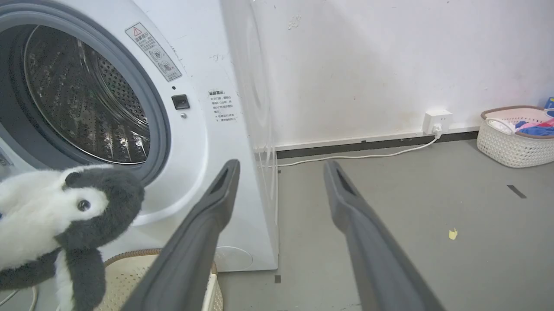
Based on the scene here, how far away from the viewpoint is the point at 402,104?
2.767ft

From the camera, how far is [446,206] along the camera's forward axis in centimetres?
65.3

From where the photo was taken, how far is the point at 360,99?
0.835 m

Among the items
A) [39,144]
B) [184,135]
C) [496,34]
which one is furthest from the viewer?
[496,34]

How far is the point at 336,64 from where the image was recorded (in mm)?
771

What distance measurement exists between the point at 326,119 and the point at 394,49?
34.5 centimetres

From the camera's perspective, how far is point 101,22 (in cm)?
26.6

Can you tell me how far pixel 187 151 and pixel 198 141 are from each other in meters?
0.031

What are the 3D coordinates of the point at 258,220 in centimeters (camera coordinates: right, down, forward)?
(-3.4, 13.9, 43.1)

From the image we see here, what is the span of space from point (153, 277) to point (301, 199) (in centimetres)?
73.3

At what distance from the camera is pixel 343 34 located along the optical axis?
71.7cm

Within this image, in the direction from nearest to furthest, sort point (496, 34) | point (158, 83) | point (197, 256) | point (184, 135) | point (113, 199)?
point (197, 256) → point (113, 199) → point (158, 83) → point (184, 135) → point (496, 34)

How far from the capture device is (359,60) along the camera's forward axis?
2.498 ft

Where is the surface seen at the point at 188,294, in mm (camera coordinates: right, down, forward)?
(-23, 38, 55)

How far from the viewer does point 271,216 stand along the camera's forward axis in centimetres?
50.6

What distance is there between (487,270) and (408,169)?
403mm

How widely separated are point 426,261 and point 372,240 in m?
0.636

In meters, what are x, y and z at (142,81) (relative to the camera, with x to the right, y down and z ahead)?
(-0.194, -0.104, 0.304)

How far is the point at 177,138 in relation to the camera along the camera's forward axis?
357mm

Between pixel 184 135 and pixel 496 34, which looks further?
pixel 496 34

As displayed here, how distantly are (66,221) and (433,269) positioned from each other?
2.389 ft

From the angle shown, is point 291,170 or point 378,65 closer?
point 378,65

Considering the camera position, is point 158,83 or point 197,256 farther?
point 158,83
